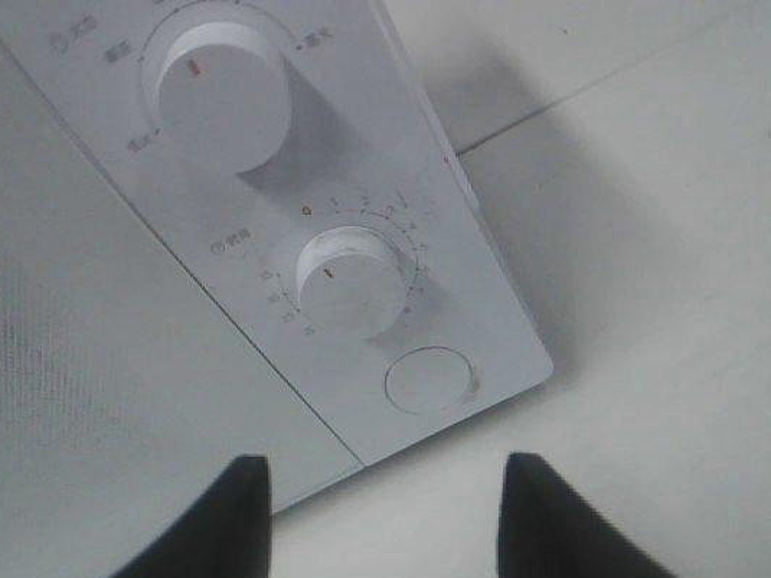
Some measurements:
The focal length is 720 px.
whats the distance gripper tips -> the round button seen at (428, 381)
A. 6.7 inches
B. 14.7 inches
C. 4.5 inches
D. 9.9 inches
A.
